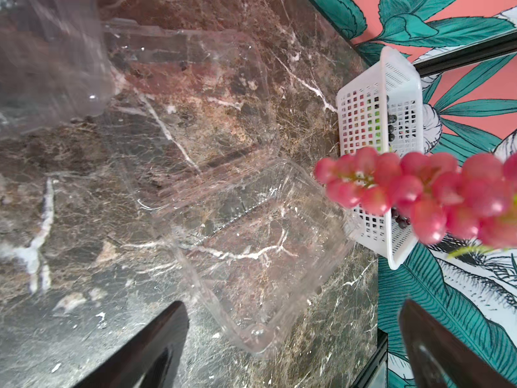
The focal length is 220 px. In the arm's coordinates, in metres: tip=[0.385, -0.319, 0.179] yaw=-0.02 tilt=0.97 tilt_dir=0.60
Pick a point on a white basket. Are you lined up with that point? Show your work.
White basket: at (384, 236)
Where the gripper would land, going straight down: (157, 252)
Gap right in the image ≈ 0.311 m
Gap up in the image ≈ -0.018 m, ignoring height (the point only appears above the landing spot because of the viewpoint)
Image right, in the arm's axes = (cos(yaw), sin(yaw)) = (cos(-0.02), sin(-0.02)) = (1.000, -0.020)
Image up, in the arm's axes = (-sin(yaw), cos(yaw)) = (0.020, 1.000)
Move = gap right × image right + gap up × image up = 0.311 × (1.000, -0.020) + (-0.018) × (0.020, 1.000) = (0.311, -0.024) m
Target = tip + move = (0.385, -0.319) + (0.311, -0.024) = (0.696, -0.343) m
Length of the move = √(0.311² + (-0.024)²) = 0.312 m
Lined up (within 0.02 m)? 0.312 ≥ 0.02, so no
